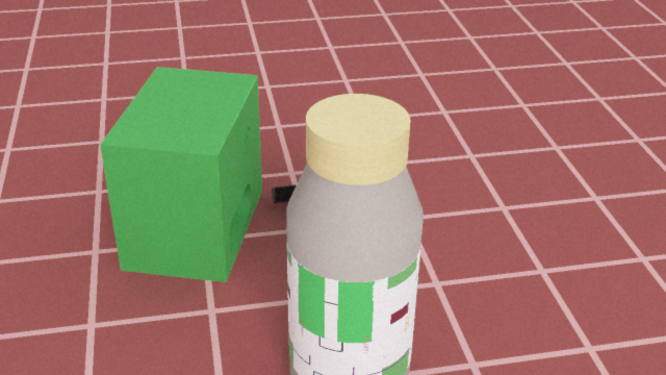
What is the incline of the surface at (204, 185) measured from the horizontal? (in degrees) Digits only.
90

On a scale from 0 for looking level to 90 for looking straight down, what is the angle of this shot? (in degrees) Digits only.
34

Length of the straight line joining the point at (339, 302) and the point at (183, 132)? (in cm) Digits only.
10.8

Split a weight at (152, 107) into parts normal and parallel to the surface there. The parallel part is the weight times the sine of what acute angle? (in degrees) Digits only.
0

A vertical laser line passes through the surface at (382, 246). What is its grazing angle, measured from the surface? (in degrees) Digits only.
19

